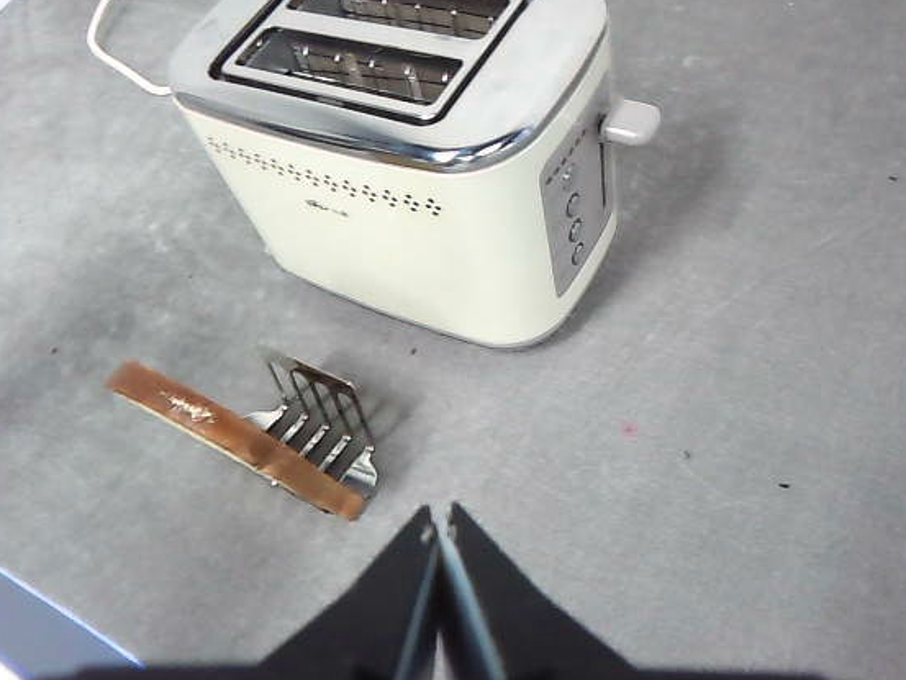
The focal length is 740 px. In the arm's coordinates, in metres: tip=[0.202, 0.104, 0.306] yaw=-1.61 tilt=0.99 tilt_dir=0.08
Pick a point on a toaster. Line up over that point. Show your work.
Toaster: at (428, 163)
Going straight down, the gripper lands: below the picture
Error right in the picture ≈ -0.027 m
Error up in the picture ≈ 0.242 m
Picture right, in the arm's axes = (cos(yaw), sin(yaw)) = (cos(-1.61), sin(-1.61)) = (-0.039, -0.999)
Picture up, in the arm's axes = (-sin(yaw), cos(yaw)) = (0.999, -0.039)
Move = error right * picture right + error up * picture up = -0.027 * (-0.039, -0.999) + 0.242 * (0.999, -0.039) = (0.243, 0.018) m
Target = tip + move = (0.202, 0.104) + (0.243, 0.018) = (0.445, 0.122) m
Distance to move = sqrt(0.243^2 + 0.018^2) = 0.244 m
Lined up to begin with (within 0.02 m)? 0.244 >= 0.02, so no
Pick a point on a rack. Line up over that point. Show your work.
Rack: at (321, 426)
Going straight down, the gripper lands: below the picture
Error right in the picture ≈ -0.129 m
Error up in the picture ≈ 0.212 m
Picture right, in the arm's axes = (cos(yaw), sin(yaw)) = (cos(-1.61), sin(-1.61)) = (-0.039, -0.999)
Picture up, in the arm's axes = (-sin(yaw), cos(yaw)) = (0.999, -0.039)
Move = error right * picture right + error up * picture up = -0.129 * (-0.039, -0.999) + 0.212 * (0.999, -0.039) = (0.217, 0.121) m
Target = tip + move = (0.202, 0.104) + (0.217, 0.121) = (0.419, 0.225) m
Distance to move = sqrt(0.217^2 + 0.121^2) = 0.248 m
Lined up to begin with (within 0.02 m)? 0.248 >= 0.02, so no
